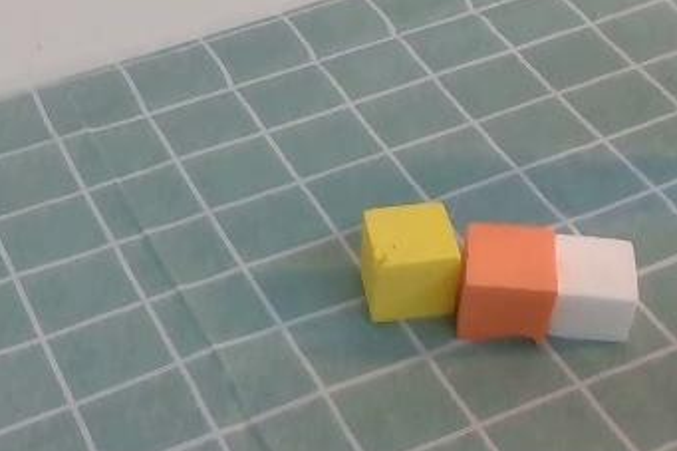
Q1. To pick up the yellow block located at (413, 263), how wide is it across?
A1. Probably around 1.6in.

